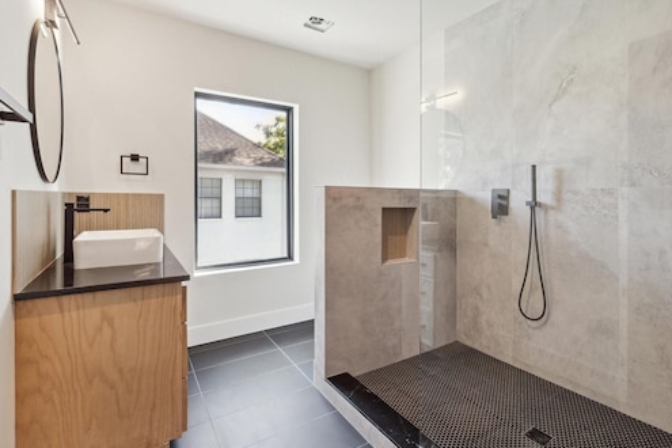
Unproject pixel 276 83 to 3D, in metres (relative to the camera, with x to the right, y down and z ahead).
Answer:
(-0.54, -1.32, 3.36)

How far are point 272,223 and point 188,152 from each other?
1.00 meters

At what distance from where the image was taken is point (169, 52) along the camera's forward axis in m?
2.91

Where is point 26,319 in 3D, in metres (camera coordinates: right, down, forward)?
(-1.13, 0.35, 1.50)

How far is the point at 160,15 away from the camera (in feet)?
9.40

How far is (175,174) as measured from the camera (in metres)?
3.00

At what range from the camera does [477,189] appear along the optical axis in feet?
8.47

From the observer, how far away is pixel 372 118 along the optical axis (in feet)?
12.8

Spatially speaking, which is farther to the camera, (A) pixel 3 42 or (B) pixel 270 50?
(B) pixel 270 50

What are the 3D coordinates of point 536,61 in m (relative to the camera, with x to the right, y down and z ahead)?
(1.29, -1.04, 2.14)

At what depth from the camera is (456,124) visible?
8.66ft

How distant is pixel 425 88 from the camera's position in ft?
9.10

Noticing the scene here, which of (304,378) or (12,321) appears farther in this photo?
(304,378)

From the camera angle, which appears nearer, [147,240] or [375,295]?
[147,240]

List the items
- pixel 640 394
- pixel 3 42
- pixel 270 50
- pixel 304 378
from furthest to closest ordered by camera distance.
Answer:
pixel 270 50 > pixel 304 378 > pixel 640 394 > pixel 3 42

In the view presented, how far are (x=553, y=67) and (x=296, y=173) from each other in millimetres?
2303

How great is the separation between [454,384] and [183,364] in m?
1.51

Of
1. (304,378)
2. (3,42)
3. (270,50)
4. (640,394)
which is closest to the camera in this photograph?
(3,42)

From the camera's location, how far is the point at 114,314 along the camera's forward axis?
1612 mm

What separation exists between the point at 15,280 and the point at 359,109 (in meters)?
3.11

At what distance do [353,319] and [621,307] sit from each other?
1.53 metres

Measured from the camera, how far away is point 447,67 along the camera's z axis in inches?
105

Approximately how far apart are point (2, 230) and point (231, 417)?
1410 mm
